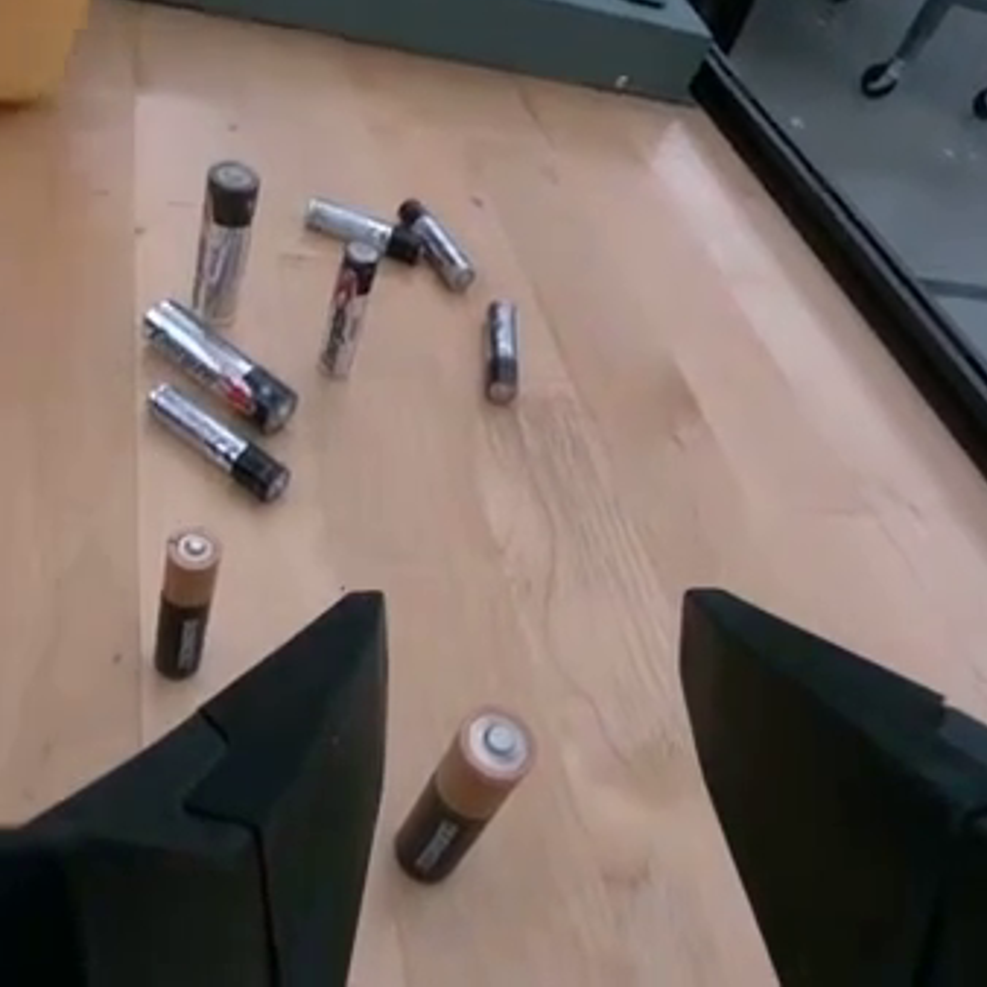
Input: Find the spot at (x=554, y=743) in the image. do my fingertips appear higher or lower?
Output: higher
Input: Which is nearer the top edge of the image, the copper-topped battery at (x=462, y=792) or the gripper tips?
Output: the gripper tips
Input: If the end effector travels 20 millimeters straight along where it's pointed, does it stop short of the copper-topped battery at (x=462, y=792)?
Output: yes
